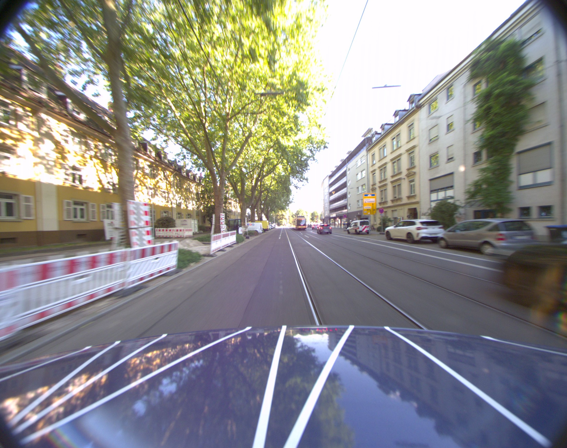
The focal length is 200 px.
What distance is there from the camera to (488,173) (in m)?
13.6

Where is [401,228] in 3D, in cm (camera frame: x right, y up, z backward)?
(863, -14, -1468)

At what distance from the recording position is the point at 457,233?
33.3 feet

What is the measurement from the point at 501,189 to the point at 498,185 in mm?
413

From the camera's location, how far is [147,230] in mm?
8150

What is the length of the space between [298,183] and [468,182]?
25.5m

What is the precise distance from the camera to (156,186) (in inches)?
1060

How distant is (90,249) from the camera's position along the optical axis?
13642 mm

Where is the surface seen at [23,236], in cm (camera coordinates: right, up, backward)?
(-1708, -69, -1304)

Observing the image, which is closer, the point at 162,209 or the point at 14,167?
the point at 14,167

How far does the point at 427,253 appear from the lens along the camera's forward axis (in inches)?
392

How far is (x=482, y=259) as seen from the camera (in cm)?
853

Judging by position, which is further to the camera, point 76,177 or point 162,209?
point 162,209

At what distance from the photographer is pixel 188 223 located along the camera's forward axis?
97.5 ft

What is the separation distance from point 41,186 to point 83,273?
56.6ft

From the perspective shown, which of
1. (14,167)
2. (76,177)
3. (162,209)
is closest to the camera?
(14,167)

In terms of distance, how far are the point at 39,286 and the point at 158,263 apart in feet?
12.6

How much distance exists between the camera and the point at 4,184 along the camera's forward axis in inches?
480

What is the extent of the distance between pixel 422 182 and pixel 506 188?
344 inches

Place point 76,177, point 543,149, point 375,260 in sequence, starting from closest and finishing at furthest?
point 375,260 → point 543,149 → point 76,177

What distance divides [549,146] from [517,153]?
145 centimetres

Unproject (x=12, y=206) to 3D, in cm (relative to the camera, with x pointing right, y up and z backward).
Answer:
(-2055, 151, -1505)

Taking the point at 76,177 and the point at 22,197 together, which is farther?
the point at 76,177
